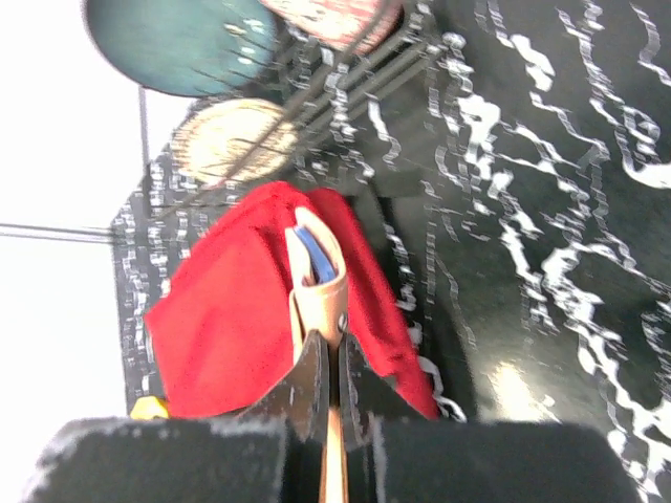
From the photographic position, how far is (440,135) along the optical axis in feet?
1.16

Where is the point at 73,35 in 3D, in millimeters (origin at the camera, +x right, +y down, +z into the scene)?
(-375, -312, 573)

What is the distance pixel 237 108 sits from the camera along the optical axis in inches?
17.83

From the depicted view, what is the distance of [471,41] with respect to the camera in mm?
337

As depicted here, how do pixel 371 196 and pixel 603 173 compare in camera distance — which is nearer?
pixel 603 173

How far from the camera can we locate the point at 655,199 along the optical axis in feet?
0.82

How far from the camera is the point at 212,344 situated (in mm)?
417

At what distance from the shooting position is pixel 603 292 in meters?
0.27

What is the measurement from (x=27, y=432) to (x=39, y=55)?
63.2cm

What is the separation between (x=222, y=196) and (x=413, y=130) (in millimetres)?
312

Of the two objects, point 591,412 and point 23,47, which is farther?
point 23,47

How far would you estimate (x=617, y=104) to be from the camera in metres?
0.27

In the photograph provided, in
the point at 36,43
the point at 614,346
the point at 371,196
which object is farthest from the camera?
the point at 36,43

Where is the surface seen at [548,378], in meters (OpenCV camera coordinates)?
(0.150, 0.088, 0.292)

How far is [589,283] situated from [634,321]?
3.4 centimetres

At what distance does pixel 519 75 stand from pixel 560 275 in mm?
153

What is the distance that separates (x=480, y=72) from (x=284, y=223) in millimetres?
207

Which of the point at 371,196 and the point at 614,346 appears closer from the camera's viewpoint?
the point at 614,346

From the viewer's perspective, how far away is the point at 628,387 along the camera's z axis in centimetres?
25.9

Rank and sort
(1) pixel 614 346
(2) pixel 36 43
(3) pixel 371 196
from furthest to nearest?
1. (2) pixel 36 43
2. (3) pixel 371 196
3. (1) pixel 614 346

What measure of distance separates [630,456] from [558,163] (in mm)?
198

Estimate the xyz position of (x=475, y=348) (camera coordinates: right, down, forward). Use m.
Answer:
(0.109, 0.075, 0.330)

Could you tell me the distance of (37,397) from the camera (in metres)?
0.75
